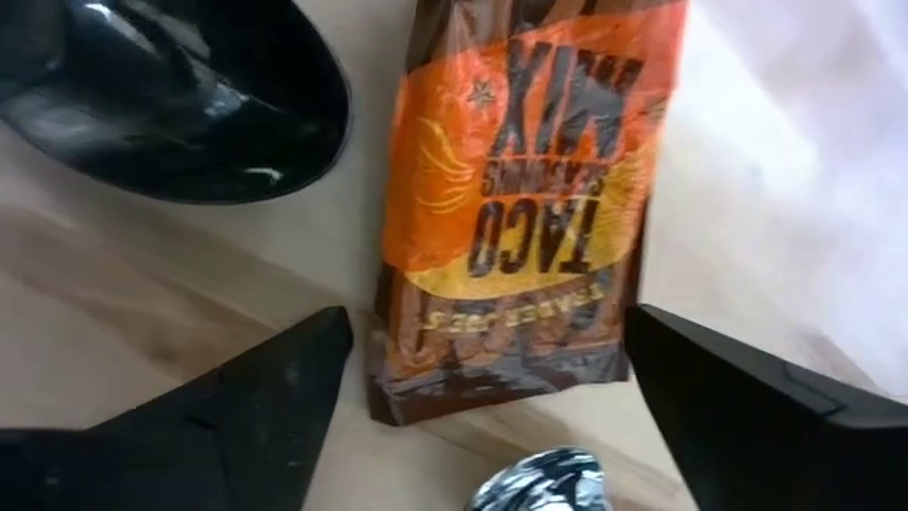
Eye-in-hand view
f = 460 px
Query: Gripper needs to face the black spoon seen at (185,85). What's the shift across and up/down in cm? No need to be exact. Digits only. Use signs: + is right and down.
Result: -5, -5
